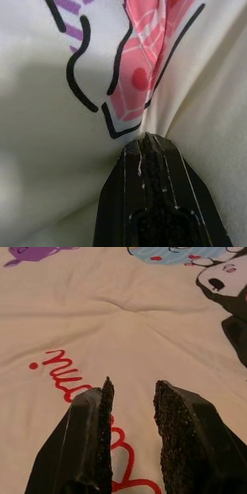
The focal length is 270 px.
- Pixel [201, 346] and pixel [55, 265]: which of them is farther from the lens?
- pixel [55, 265]
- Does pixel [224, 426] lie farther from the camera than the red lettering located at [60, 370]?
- no
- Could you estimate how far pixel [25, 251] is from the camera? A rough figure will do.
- 325 millimetres
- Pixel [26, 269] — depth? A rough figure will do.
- 301 millimetres
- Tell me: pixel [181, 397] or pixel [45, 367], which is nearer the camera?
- pixel [181, 397]
